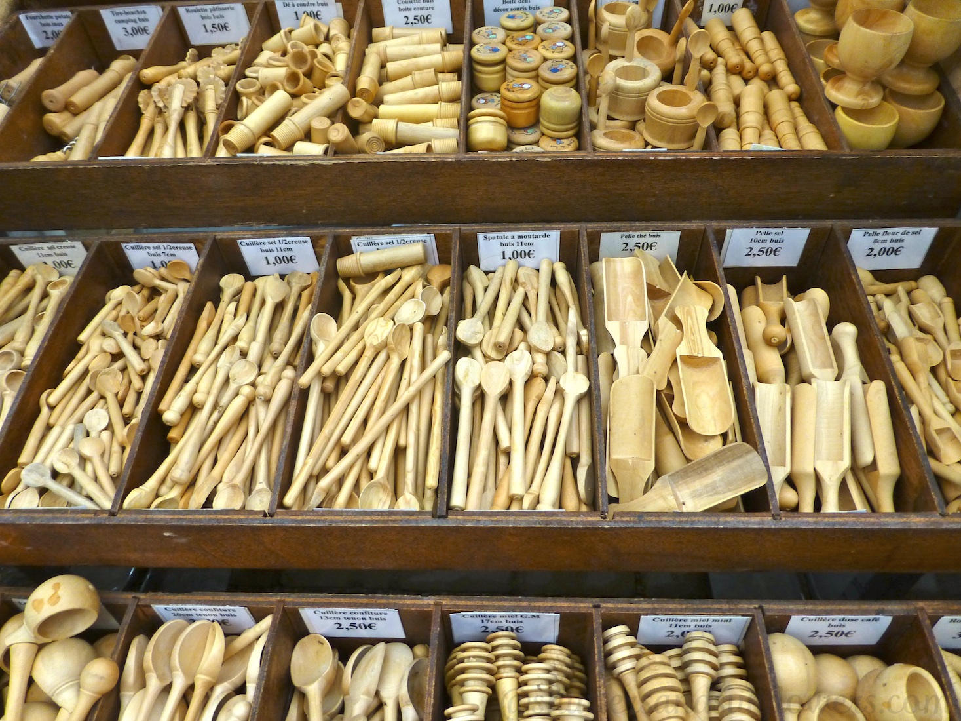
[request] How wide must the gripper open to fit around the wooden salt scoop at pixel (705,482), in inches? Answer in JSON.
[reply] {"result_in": 1.3}
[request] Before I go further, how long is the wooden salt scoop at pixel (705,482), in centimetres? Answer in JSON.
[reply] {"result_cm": 11.5}
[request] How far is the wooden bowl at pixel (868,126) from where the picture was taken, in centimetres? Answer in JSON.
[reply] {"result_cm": 77.4}
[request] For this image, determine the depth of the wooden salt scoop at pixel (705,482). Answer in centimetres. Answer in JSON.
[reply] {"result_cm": 62.5}
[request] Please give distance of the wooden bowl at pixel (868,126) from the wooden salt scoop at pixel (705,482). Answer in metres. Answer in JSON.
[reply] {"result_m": 0.384}
